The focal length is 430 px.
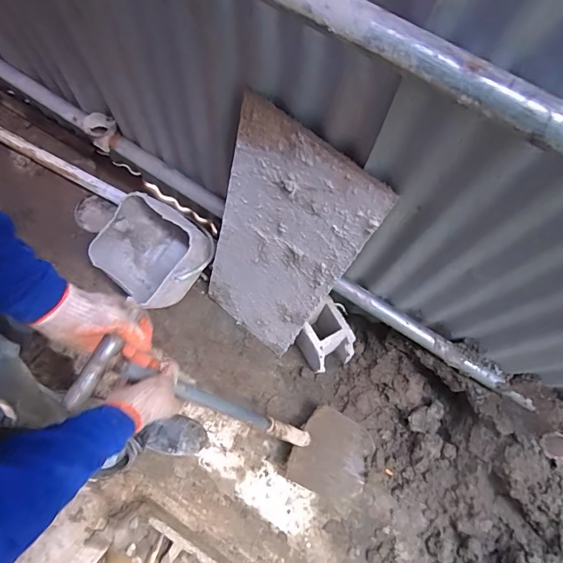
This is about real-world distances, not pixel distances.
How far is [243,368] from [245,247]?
1.503 feet

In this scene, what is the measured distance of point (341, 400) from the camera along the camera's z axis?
1.31 m

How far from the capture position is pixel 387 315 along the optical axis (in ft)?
3.68

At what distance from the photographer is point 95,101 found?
3.941 feet

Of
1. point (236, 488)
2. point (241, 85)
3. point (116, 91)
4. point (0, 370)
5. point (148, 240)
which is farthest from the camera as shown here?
point (148, 240)

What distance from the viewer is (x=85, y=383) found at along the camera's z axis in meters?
0.60

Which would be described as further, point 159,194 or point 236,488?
point 159,194

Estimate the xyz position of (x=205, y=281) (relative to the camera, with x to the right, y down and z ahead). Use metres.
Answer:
(-0.254, 0.001, 1.429)

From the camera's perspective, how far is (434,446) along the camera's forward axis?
122.0cm

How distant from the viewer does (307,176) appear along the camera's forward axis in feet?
2.57

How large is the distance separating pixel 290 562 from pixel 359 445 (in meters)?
0.38

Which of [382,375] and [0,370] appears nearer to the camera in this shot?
[0,370]

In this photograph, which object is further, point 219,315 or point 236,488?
point 219,315

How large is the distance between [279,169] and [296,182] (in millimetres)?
43

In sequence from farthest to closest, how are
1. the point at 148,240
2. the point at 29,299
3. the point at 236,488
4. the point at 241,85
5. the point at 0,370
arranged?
the point at 148,240 → the point at 236,488 → the point at 241,85 → the point at 0,370 → the point at 29,299

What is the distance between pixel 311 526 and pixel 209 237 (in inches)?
36.32

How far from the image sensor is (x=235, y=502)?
125.7 cm

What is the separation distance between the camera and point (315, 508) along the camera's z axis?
125.8cm

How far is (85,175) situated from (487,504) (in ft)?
5.30

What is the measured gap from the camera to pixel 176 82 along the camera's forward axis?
0.88 meters

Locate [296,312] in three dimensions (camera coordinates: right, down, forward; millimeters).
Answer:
(39, 82, 1147)

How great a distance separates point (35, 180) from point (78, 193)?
0.540ft

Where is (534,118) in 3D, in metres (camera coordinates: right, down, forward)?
(0.251, -0.162, 0.426)
